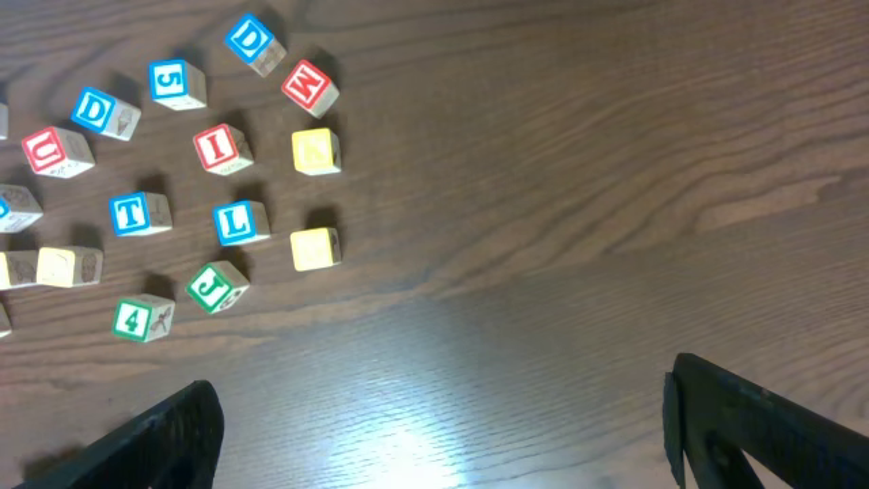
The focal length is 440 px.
width of the green-framed cube at [219, 285] in scene - 3.8 cm
distance from the red-lettered cube at [59, 154] to the green-framed cube at [219, 285] - 17.0 cm
the red-lettered cube at [59, 154] observed depth - 35.4 cm
